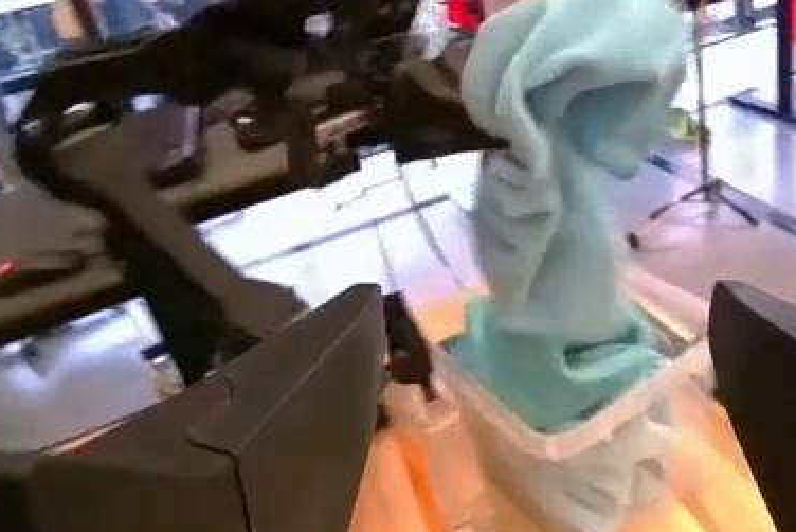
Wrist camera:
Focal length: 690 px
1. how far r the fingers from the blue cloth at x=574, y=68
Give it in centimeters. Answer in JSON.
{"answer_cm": 24.3}
